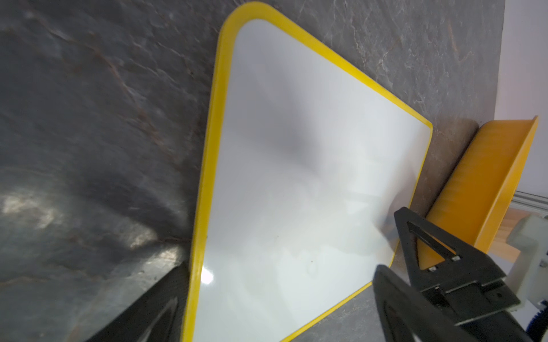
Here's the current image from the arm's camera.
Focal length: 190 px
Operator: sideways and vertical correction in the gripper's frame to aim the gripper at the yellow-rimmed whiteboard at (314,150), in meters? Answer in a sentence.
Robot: To center the yellow-rimmed whiteboard at (314,150) on the tool axis, the gripper moves 0.027 metres to the right and 0.037 metres up.
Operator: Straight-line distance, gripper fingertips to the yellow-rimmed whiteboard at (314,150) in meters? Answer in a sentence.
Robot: Right now, the yellow-rimmed whiteboard at (314,150) is 0.080 metres from the gripper tips.
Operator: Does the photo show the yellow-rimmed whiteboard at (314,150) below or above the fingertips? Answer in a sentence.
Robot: In the photo, the yellow-rimmed whiteboard at (314,150) is above the fingertips.
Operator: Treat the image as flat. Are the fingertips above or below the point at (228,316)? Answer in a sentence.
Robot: In the image, the fingertips are above the point at (228,316).
